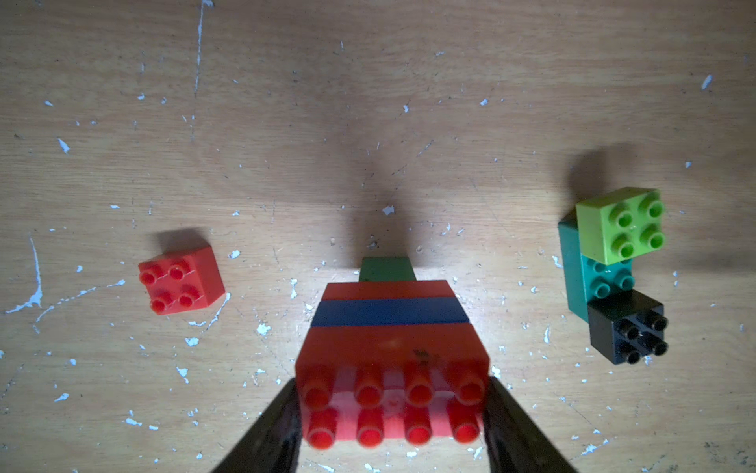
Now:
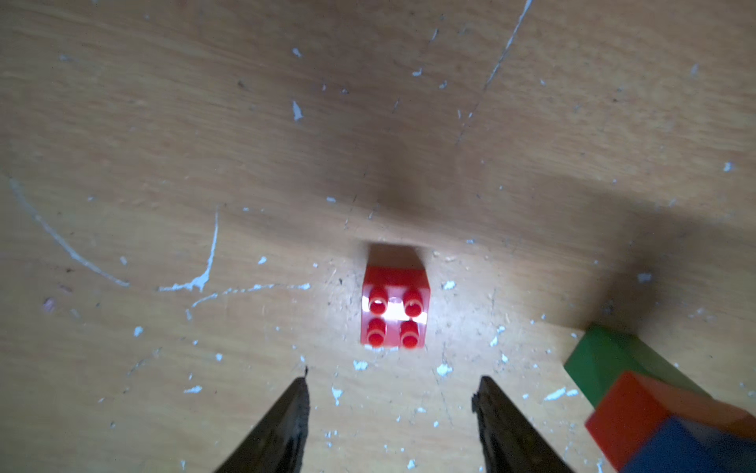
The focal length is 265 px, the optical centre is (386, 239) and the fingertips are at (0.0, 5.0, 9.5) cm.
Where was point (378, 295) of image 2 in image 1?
[146, 269]
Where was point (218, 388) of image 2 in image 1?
[82, 391]
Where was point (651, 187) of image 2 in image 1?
[356, 137]
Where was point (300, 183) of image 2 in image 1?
[86, 199]
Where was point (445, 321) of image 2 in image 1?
[245, 286]
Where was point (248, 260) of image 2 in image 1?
[68, 271]
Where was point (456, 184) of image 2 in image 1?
[205, 171]
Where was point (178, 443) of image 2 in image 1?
[65, 452]
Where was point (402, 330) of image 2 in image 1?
[176, 294]
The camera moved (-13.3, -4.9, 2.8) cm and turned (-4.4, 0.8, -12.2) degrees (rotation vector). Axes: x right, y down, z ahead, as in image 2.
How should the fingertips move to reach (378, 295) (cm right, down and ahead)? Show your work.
Same point in image 1: (146, 269)
Lens distortion: small
Corrected for the turn = (146, 269) rotated by (4.4, -0.8, 12.2) degrees = (140, 197)
Parallax in x = 140 − 378 = -238 px
Pixels from centre = 140 − 386 = -246 px
Depth = (focal length × move right − pixels from centre × move ahead) ÷ parallax = (265 × (-13.3) − (-246) × 2.8) ÷ (-238) = (-3524.5 − (-688.8)) ÷ (-238) = -2835.7 ÷ (-238) = 11.9 cm
Right of the camera = (x − centre x) × depth ÷ focal length = (378 − 386) × 11.9 ÷ 265 = -0.4 cm
Down from the camera = (y − centre y) × depth ÷ focal length = (295 − 239) × 11.9 ÷ 265 = 2.5 cm
Offset = (right, down, depth) − fingertips = (-0.4, 2.5, 11.9) − (0.0, 5.0, 9.5) = (-0.4, -2.5, 2.4) cm
Between the fingers? no
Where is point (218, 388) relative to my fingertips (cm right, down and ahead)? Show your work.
Same point in image 1: (82, 391)
Lens distortion: small
Corrected for the turn = (82, 391) rotated by (4.4, -0.8, 12.2) degrees = (60, 302)
Parallax in x = 60 − 218 = -158 px
Pixels from centre = 60 − 386 = -326 px
Depth = (focal length × move right − pixels from centre × move ahead) ÷ parallax = (265 × (-13.3) − (-326) × 2.8) ÷ (-158) = (-3524.5 − (-912.8)) ÷ (-158) = -2611.7 ÷ (-158) = 16.5 cm
Right of the camera ≈ -10.5 cm
Down from the camera ≈ 8.7 cm
Offset = (right, down, depth) − fingertips = (-10.5, 8.7, 16.5) − (0.0, 5.0, 9.5) = (-10.5, 3.7, 7.0) cm
Between the fingers? no
